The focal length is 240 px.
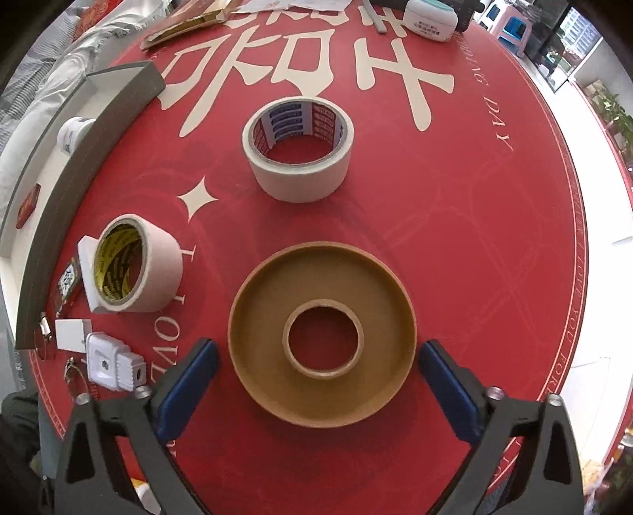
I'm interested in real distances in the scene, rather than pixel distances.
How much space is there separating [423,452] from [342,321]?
0.095 meters

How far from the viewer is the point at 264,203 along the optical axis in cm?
12.4

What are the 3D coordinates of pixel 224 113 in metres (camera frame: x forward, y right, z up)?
(0.136, -0.066, 0.110)

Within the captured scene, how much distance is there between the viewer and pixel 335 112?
0.101 metres

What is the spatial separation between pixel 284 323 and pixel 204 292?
4.6 cm

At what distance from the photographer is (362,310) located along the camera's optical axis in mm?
110

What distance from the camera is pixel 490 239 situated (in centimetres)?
12.3

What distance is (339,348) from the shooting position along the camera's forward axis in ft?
0.369

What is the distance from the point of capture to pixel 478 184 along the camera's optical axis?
129mm

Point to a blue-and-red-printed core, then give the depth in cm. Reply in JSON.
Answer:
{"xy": [297, 149], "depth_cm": 12.9}

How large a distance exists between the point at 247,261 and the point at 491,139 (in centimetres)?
19.9

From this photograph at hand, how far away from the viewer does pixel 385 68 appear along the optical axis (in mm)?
146

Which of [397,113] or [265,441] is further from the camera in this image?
[397,113]

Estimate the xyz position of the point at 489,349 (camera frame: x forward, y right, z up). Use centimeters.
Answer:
(11.2, 10.0, -4.6)

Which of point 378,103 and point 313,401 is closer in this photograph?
point 313,401

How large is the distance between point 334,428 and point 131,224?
0.473ft

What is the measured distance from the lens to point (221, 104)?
13.7cm

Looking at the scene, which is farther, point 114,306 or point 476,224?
point 476,224
